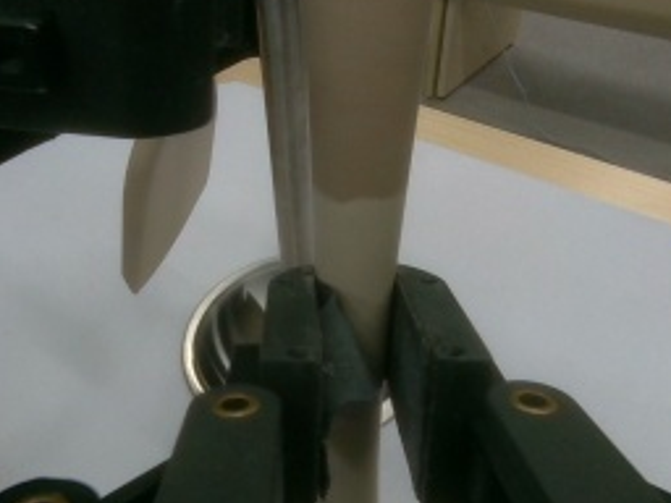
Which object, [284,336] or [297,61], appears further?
[297,61]

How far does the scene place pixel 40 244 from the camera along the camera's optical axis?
401 millimetres

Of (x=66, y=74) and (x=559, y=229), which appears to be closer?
(x=66, y=74)

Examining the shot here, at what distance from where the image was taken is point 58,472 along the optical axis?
10.86 inches

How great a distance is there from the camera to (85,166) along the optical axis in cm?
47.3

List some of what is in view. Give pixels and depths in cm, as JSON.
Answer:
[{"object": "spatula", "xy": [363, 158], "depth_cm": 7.3}]

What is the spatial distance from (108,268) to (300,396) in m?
0.35

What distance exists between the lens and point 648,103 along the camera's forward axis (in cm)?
179.1

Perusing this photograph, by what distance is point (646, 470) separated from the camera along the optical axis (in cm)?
28.1

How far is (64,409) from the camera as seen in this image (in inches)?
11.92

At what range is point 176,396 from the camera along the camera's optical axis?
31.0 centimetres

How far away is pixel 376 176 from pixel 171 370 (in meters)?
0.28

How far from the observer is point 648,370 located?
32.5 centimetres

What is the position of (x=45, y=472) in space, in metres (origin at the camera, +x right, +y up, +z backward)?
(-0.147, -0.113, -0.276)

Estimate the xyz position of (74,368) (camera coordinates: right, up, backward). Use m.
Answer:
(-0.154, -0.069, -0.323)

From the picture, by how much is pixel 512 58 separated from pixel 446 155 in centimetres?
172.9

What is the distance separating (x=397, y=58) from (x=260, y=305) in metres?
0.29

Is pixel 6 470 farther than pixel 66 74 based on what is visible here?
Yes
